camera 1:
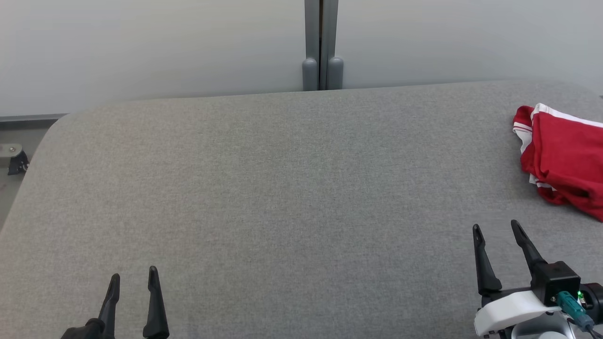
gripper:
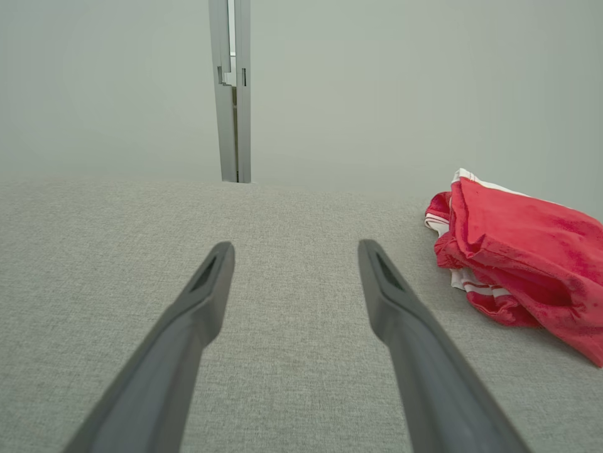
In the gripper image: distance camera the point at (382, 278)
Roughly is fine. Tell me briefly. The camera is 9 cm from the point at (382, 278).
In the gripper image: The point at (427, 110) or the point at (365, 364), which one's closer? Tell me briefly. It looks like the point at (365, 364) is nearer.
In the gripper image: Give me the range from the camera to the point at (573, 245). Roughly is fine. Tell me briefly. 26 cm or so.
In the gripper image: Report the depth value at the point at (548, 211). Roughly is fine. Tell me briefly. It's roughly 30 cm from the lens.
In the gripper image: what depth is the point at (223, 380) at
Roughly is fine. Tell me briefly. 20 cm.
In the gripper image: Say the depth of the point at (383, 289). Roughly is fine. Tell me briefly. Around 8 cm.
